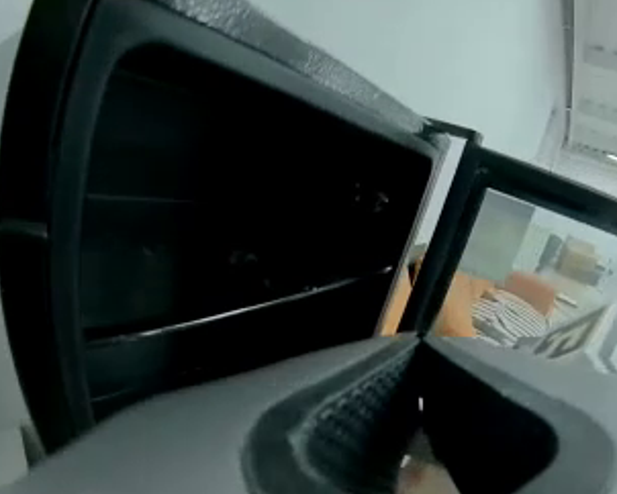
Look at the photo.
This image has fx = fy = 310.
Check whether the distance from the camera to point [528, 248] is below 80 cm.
Yes
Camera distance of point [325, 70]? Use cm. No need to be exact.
17
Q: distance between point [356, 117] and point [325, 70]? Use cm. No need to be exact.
5
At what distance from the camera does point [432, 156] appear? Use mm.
314
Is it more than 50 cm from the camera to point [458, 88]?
Yes
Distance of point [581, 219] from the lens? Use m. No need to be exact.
0.26
